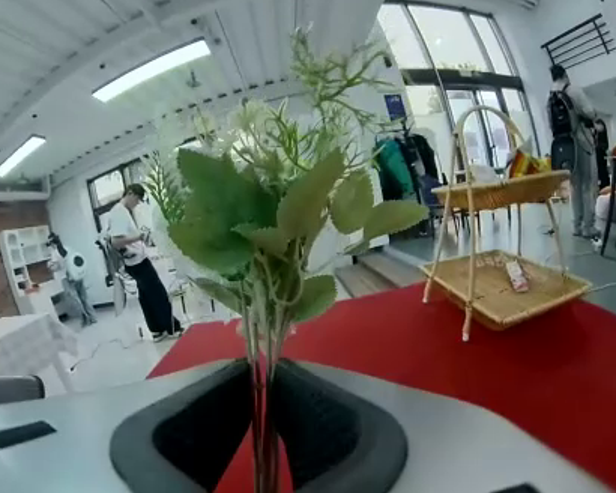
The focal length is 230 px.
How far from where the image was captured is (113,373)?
132.6 centimetres

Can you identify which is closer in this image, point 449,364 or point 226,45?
point 449,364

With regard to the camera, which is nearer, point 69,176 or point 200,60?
point 200,60

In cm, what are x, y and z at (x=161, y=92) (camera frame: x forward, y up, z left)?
(221.1, 202.7, 179.5)

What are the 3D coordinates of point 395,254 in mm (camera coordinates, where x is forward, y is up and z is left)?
(2620, -92, -1023)

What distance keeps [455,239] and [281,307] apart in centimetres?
315.5

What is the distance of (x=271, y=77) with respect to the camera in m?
2.784

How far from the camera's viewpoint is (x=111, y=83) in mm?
1274

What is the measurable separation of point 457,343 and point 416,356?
0.220 feet

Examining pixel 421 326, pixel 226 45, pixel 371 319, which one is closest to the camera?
pixel 421 326

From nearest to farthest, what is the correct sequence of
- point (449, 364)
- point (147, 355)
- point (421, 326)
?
point (449, 364)
point (421, 326)
point (147, 355)

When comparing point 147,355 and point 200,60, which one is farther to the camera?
point 200,60

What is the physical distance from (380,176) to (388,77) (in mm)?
1694

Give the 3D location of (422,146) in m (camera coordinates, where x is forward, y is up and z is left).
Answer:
(2.960, 1.376, -1.633)

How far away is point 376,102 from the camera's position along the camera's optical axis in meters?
3.145

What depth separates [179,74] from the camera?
2040mm

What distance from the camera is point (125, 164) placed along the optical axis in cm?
293.5

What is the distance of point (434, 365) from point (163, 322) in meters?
2.307

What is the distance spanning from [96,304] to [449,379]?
507.3 cm

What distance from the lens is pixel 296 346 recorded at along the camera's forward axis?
375 mm

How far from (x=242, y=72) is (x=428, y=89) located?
10.359 feet

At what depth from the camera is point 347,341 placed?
1.192 feet

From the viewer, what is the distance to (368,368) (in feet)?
0.948
